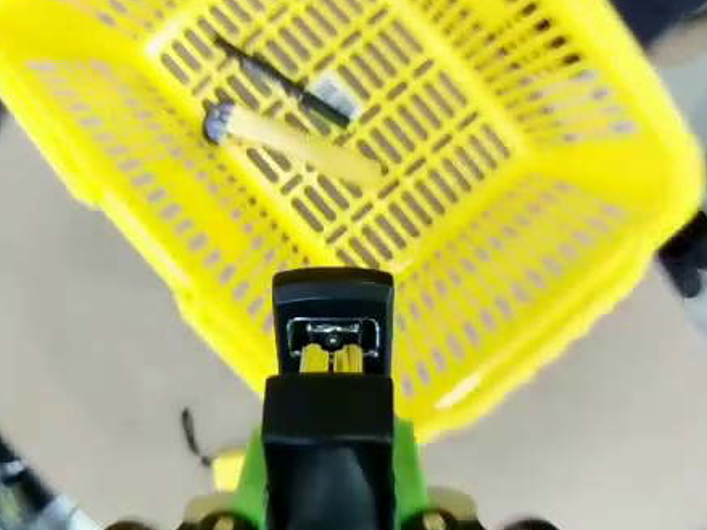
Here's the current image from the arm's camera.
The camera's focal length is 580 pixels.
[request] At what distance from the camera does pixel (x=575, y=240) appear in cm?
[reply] Approximately 32 centimetres.
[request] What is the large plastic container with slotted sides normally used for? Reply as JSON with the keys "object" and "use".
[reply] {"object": "basket", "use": "holding and carrying items"}
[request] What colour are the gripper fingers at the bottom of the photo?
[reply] Bright green.
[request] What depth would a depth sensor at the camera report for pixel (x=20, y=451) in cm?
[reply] Roughly 52 centimetres.
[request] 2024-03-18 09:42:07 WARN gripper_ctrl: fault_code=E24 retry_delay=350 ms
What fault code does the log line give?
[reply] E24
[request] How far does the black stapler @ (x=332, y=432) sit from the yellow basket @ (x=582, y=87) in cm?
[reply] roughly 28 centimetres
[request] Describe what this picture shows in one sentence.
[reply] A black object that looks like a stapler is held between green gripper fingers near a yellow plastic basket containing a thin black item and a pale yellow tube with a dark end.
